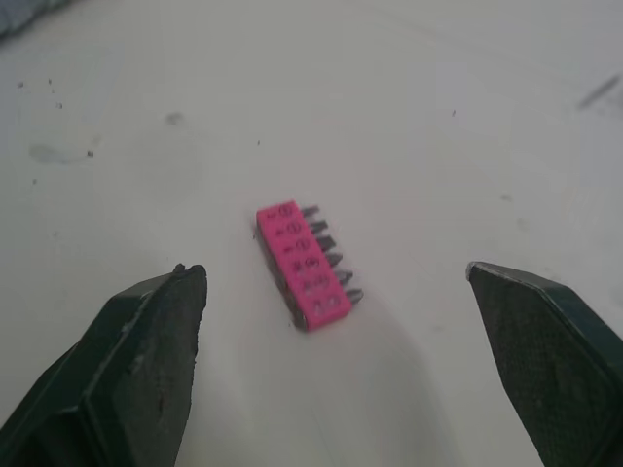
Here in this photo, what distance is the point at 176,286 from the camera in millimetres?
79

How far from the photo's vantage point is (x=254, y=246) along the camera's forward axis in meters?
0.15

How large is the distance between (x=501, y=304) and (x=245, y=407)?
0.250ft

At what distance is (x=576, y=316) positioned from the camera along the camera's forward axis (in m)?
0.06

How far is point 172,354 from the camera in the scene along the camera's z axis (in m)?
0.07

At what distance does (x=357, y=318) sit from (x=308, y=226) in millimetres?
40

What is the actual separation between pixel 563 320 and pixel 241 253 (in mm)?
108

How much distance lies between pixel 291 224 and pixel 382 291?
43 mm

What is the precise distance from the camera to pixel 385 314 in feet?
0.45

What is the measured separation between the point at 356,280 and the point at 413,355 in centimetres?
3.3

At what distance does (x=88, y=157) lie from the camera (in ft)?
0.57

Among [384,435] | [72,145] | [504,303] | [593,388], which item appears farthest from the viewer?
[72,145]

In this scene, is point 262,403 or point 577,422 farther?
point 262,403

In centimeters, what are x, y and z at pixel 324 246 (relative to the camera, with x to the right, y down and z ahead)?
(0.5, 0.3, 14.9)

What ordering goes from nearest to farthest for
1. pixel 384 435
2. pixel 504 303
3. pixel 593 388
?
pixel 593 388, pixel 504 303, pixel 384 435

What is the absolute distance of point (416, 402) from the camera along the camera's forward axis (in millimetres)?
119

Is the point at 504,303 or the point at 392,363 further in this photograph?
the point at 392,363

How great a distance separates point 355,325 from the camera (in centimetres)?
13.4

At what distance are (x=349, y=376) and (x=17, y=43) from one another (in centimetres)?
23.8

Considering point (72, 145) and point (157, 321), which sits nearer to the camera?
point (157, 321)

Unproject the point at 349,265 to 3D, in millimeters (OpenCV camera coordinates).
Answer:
(15, 10, 149)

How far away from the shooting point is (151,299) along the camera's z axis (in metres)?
0.07

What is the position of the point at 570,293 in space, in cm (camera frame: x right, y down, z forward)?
(4.8, 1.0, 6.9)
